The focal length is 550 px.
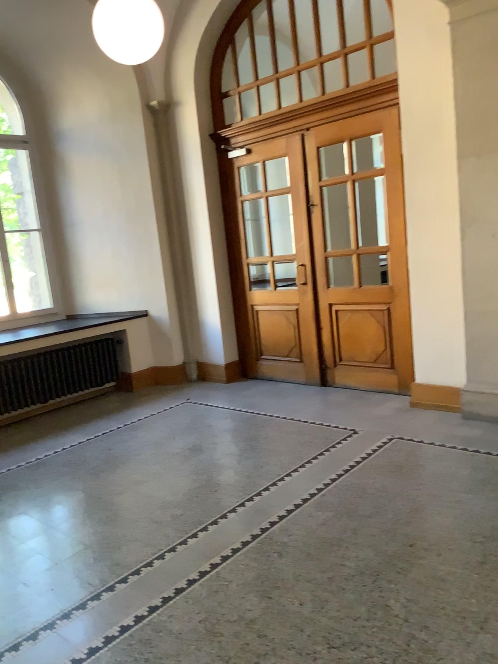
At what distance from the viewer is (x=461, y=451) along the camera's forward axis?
3824 millimetres

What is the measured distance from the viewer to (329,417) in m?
4.84

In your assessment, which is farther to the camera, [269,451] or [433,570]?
[269,451]

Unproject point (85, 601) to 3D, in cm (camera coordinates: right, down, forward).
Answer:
(-77, 131, 261)

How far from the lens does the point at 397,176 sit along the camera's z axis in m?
4.90

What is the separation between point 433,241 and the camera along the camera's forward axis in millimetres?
4586

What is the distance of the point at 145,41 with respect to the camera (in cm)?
388

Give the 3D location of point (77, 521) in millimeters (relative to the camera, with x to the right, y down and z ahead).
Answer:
(-1046, 1210, 3398)

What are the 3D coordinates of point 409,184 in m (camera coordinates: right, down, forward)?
(1.37, -1.19, 4.67)

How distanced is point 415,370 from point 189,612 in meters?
3.12

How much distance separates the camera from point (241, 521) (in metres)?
3.21

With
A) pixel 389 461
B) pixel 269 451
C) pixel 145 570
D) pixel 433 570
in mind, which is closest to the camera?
pixel 433 570

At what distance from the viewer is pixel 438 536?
2842 millimetres

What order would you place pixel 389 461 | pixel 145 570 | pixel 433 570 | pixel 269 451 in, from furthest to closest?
pixel 269 451 → pixel 389 461 → pixel 145 570 → pixel 433 570

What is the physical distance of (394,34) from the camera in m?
4.59

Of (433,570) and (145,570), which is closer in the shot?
(433,570)

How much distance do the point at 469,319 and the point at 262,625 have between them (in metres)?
3.02

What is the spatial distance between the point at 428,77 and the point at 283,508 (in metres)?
3.46

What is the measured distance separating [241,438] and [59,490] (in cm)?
146

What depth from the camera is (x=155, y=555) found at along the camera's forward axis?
2938 millimetres

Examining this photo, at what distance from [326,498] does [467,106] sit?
3.03 meters

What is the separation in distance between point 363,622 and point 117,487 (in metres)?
2.08
